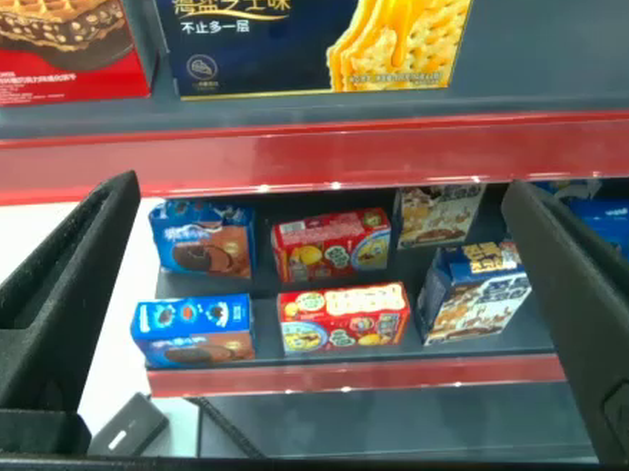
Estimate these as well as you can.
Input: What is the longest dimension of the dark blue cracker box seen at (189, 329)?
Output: 0.12 m
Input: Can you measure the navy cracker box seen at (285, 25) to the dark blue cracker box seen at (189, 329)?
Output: 0.33 m
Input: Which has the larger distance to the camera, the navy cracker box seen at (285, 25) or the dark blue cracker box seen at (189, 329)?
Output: The dark blue cracker box
